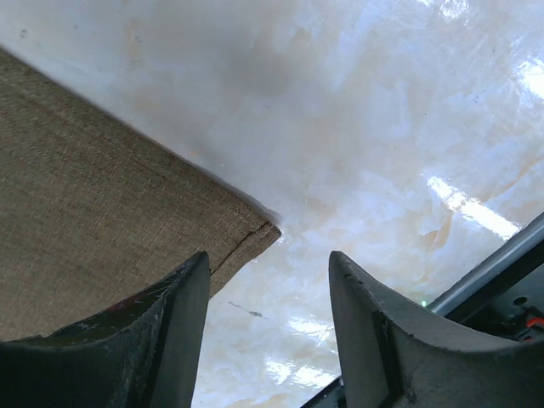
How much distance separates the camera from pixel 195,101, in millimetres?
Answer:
Close to 137 mm.
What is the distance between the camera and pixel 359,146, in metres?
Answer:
The depth is 0.150 m.
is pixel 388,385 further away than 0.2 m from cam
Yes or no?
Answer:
No
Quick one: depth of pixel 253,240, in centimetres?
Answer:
Pixel 253,240 sits about 17.7 cm away.
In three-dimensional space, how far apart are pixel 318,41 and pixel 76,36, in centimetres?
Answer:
roughly 8.1 cm
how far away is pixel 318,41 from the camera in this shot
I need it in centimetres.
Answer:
About 12.6 cm.
